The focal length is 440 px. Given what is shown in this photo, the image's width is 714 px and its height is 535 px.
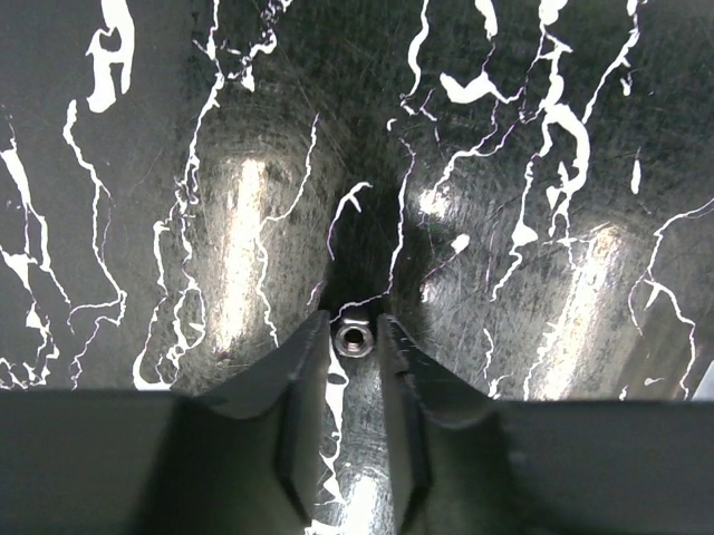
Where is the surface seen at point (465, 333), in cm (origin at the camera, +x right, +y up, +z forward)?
(3.8, -2.2, 15.3)

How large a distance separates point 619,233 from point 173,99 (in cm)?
15.0

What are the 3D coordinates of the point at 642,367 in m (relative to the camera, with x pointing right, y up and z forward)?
(0.103, -0.035, 0.156)

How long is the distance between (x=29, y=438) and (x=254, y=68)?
0.12 meters

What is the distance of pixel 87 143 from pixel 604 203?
0.548 ft

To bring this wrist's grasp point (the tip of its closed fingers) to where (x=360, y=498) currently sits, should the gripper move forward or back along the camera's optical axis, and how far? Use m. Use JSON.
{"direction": "forward", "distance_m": 0.023}

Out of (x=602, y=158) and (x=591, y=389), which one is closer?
(x=602, y=158)

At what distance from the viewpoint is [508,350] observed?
15.5cm

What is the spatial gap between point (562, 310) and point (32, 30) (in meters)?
0.19

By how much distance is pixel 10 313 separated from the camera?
0.15 m

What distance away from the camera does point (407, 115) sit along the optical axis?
0.13 meters

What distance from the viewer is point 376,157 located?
0.14 meters

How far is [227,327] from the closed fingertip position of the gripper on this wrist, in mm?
45

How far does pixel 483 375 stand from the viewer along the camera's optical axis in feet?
0.52

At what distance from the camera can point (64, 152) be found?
0.14 meters

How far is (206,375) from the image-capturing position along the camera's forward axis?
15.8 centimetres

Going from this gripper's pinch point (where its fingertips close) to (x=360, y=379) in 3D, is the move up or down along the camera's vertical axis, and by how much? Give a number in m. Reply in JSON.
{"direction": "down", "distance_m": 0.020}

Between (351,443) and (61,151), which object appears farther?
(351,443)

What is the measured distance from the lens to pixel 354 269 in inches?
5.79

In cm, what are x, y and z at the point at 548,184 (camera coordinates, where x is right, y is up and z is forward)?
(6.1, 2.8, 13.9)

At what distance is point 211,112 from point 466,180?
8.3 centimetres

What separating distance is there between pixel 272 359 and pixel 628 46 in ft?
0.45

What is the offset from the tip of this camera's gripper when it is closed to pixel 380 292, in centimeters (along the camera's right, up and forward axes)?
(1.0, 1.2, 0.0)

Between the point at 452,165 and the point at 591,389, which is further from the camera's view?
the point at 591,389

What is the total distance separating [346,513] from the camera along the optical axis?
17.5 cm
